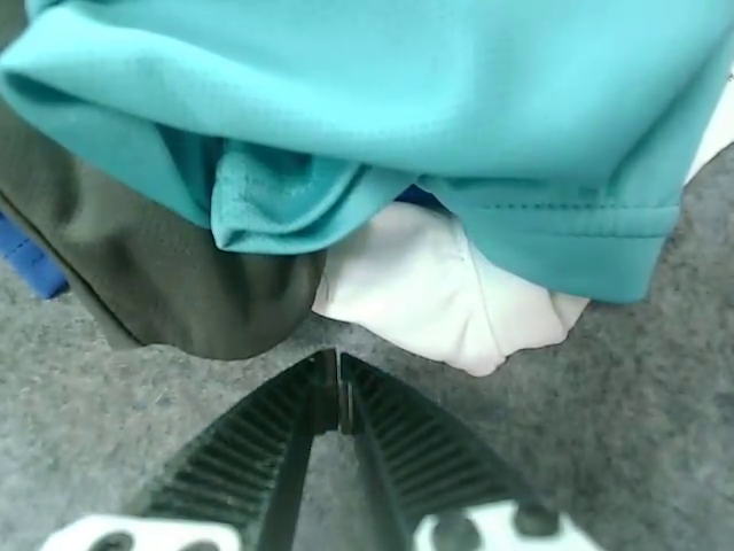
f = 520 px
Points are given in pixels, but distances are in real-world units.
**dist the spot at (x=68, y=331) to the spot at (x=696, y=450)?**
approximately 19.3 cm

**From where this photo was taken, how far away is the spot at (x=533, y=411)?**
approximately 15.6 cm

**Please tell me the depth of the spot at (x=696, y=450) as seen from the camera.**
approximately 15.4 cm

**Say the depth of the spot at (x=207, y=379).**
approximately 15.6 cm

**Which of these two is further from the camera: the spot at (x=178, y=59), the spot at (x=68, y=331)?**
the spot at (x=68, y=331)

